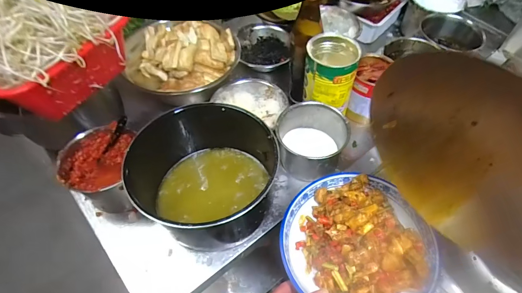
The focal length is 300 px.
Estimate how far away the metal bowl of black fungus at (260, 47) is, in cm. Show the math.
Edges: (237, 39), (290, 39)
Physical size ≈ 13.2 cm
Apparent size = 290 - 237 = 53 px
Depth = focal length * physical size / apparent size = 300 * 13.2 / 53 = 74.7 cm
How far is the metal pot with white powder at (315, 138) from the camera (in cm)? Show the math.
Edges: (312, 101), (312, 180)
Physical size ≈ 15.9 cm
Apparent size = 180 - 101 = 79 px
Depth = focal length * physical size / apparent size = 300 * 15.9 / 79 = 60.4 cm
